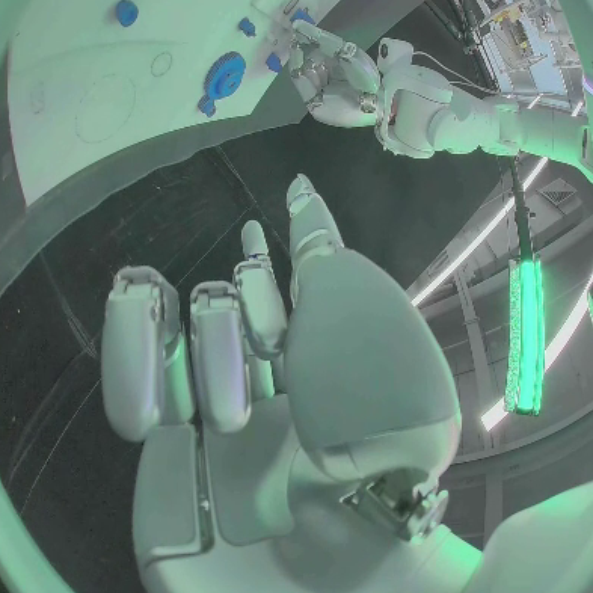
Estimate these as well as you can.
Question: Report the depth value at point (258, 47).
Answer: 19.7 cm.

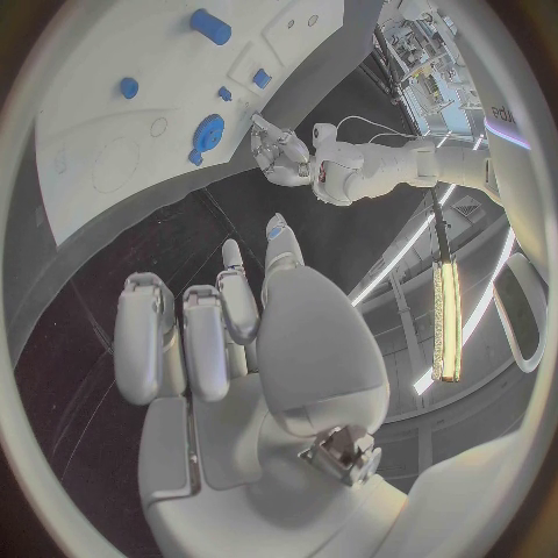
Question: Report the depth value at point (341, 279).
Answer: 127.8 cm.

